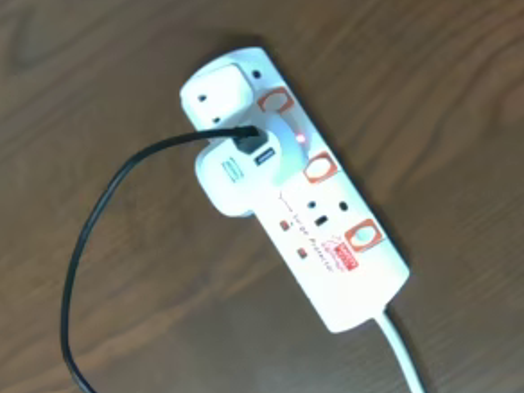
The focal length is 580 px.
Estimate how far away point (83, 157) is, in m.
0.464
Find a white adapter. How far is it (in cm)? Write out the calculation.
Pixel: (271, 176)
Endpoints: (199, 69), (368, 318)
Apparent size = √((368 − 199)² + (318 − 69)²) = 301 px
Physical size ≈ 20.7 cm
Distance = focal length × physical size ÷ apparent size = 580 × 20.7 ÷ 301 = 39.9 cm
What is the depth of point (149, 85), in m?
0.444
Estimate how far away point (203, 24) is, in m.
0.429
